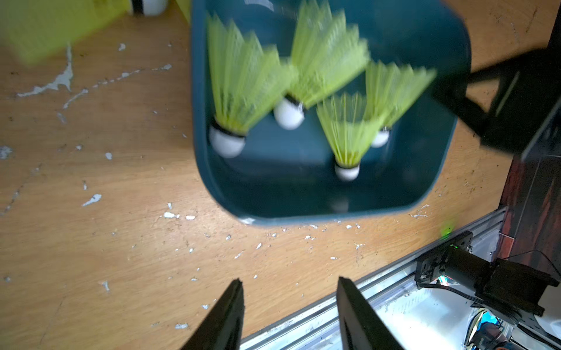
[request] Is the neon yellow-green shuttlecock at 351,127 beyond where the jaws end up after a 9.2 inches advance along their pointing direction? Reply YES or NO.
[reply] NO
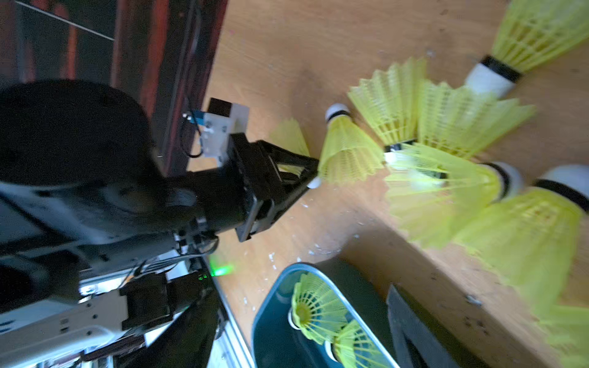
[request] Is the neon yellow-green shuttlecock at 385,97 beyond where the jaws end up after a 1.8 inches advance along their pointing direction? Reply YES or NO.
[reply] YES
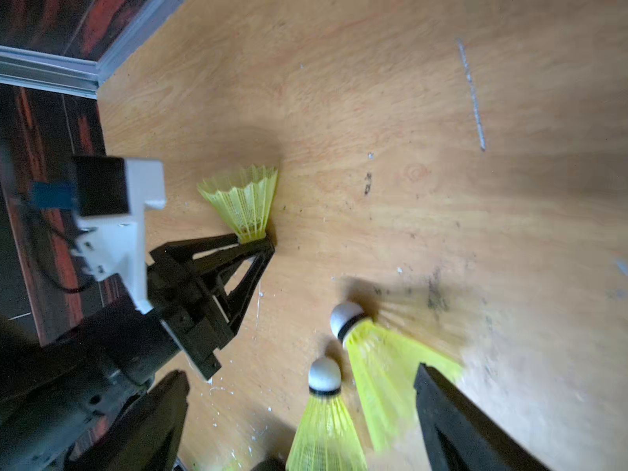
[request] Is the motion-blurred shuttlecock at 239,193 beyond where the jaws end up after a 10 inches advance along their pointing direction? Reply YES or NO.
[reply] NO
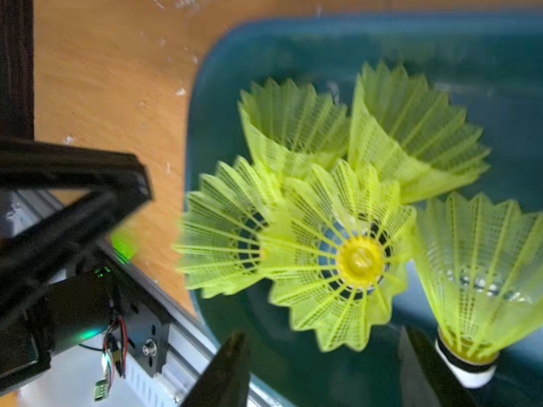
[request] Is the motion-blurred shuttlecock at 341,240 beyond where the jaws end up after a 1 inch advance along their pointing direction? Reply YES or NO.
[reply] YES
